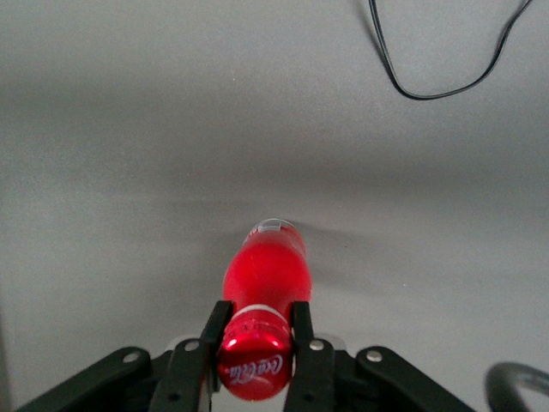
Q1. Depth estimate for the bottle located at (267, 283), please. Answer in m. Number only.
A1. 0.150

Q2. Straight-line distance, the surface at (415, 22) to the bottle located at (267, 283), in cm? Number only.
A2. 25.3

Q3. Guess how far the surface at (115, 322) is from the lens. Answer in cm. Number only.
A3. 29.9

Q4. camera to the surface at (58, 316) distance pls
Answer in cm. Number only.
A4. 29.9

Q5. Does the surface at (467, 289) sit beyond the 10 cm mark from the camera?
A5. Yes

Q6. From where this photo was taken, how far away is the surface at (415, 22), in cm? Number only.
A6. 27.2

